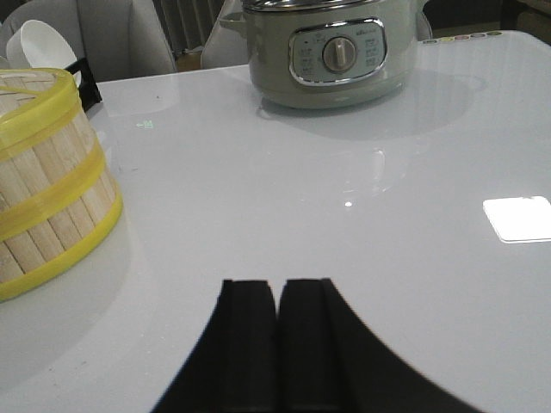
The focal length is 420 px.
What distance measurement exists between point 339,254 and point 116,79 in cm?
83.6

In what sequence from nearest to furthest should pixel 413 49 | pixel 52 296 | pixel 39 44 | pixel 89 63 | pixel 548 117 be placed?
pixel 52 296 < pixel 548 117 < pixel 413 49 < pixel 39 44 < pixel 89 63

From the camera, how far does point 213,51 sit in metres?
0.915

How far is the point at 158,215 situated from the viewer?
439 millimetres

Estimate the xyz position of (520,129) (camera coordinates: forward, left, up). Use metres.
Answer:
(0.482, -0.279, 0.076)

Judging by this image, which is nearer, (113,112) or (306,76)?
(306,76)

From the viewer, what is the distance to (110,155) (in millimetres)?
580

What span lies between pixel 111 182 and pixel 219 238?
0.141 m

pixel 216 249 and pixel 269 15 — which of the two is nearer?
pixel 216 249

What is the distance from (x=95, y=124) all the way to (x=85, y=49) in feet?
1.401

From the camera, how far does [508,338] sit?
26.7 cm

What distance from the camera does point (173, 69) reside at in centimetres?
88.9

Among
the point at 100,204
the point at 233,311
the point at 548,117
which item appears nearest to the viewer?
the point at 233,311

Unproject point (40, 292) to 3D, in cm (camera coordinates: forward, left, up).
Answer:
(36.5, 19.9, -8.2)

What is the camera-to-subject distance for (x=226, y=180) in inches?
18.87

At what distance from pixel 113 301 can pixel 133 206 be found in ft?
0.459

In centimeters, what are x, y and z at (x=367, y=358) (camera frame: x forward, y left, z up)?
(8.1, -1.8, -3.1)

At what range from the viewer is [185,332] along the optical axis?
0.307 m

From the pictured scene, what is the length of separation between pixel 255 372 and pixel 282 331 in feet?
0.057

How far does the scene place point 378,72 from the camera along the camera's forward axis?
54.3 centimetres

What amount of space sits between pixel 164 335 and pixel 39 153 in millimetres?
181

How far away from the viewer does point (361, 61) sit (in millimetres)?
526
